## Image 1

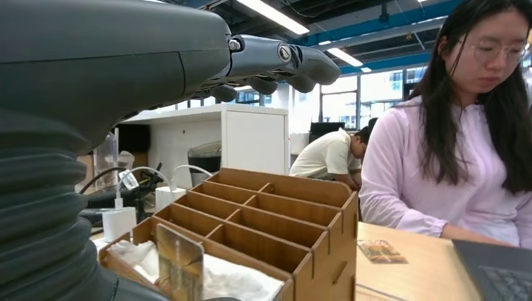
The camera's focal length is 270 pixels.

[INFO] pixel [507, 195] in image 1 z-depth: 624 mm
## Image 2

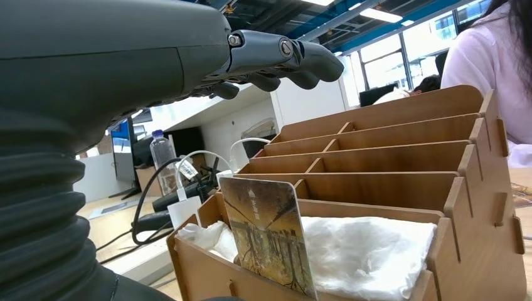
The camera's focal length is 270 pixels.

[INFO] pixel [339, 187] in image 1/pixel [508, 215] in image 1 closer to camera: pixel [339, 187] in image 1
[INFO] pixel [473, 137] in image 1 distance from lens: 636 mm
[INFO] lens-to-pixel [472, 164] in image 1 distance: 621 mm
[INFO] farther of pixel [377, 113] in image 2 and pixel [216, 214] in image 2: pixel [216, 214] in image 2
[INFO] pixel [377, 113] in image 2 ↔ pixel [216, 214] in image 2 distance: 175 mm
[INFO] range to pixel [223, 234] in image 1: 259 mm
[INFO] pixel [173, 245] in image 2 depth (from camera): 235 mm
